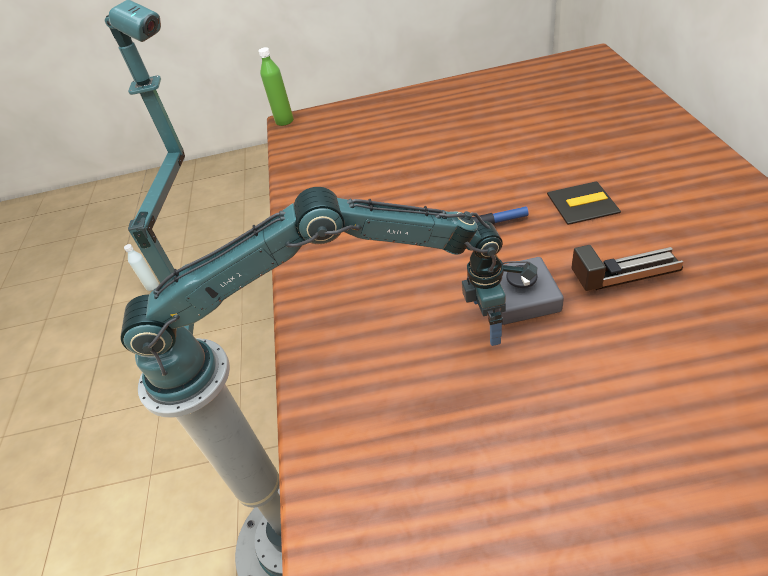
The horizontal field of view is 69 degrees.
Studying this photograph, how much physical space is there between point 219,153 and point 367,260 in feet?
8.124

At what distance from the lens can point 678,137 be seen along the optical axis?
5.232ft

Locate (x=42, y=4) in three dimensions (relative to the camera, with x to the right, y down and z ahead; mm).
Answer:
(-1730, -1436, 2825)

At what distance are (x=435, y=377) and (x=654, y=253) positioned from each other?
1.868ft

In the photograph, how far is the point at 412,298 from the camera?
1302 millimetres

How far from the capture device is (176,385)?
1028 millimetres

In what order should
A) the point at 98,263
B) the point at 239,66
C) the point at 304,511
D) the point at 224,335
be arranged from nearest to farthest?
1. the point at 304,511
2. the point at 224,335
3. the point at 98,263
4. the point at 239,66

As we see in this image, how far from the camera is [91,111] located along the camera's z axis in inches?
127.15

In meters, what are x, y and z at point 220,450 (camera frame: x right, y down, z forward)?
(-0.350, 0.348, 1.193)

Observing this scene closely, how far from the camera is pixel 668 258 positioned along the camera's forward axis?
1222 mm

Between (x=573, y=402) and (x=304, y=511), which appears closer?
(x=304, y=511)

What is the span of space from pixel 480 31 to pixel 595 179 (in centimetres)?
215.1

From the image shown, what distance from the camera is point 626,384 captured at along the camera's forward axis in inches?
41.84

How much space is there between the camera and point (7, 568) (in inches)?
71.74

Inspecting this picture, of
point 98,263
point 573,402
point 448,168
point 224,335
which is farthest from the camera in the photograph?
point 98,263

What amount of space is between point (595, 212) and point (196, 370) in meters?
1.018

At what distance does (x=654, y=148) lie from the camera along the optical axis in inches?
61.99

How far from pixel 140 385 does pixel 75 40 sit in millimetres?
2674

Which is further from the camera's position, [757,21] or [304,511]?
[757,21]

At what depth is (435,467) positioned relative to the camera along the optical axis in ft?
3.285

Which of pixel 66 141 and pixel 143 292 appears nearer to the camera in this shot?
pixel 143 292

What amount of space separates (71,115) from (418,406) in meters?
3.094

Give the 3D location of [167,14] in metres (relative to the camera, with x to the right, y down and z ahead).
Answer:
(-1.145, -1.447, 2.950)
